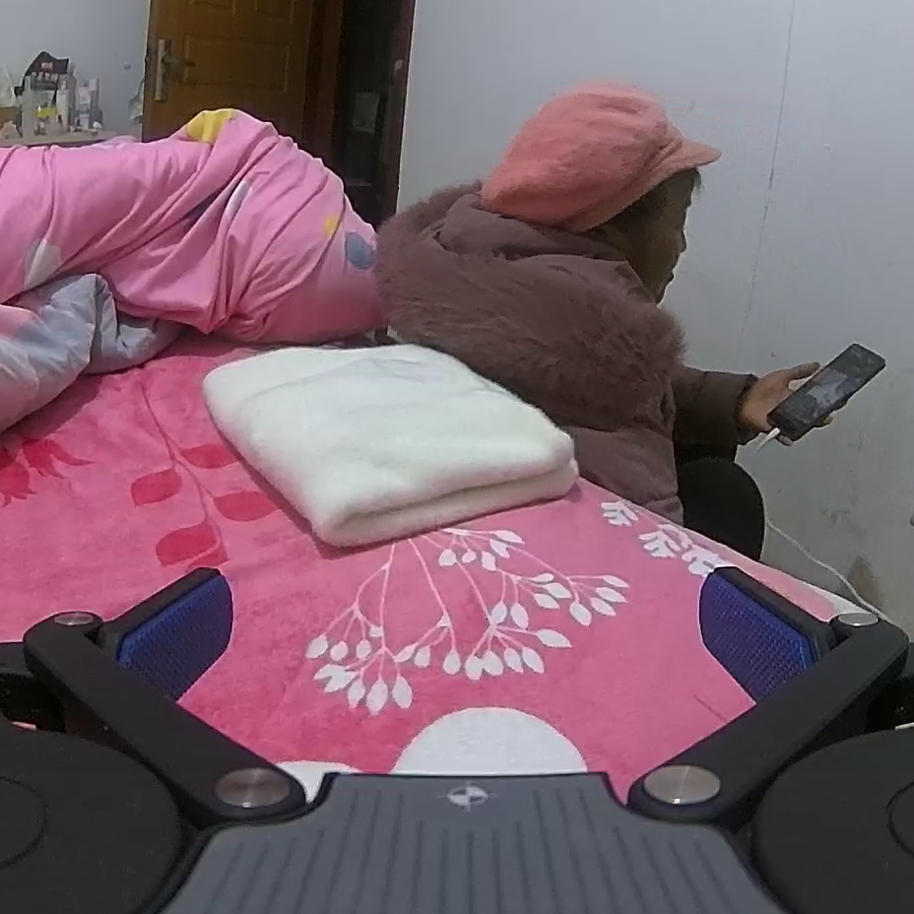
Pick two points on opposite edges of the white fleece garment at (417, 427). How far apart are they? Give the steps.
Real size ≈ 23.2 cm
Opposite edges: (248, 462), (530, 405)
Size in pixels = √((530 - 248)² + (462 - 405)²) = 288 px
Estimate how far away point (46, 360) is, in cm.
58.9
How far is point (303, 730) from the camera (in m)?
0.333
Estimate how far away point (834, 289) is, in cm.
104.6
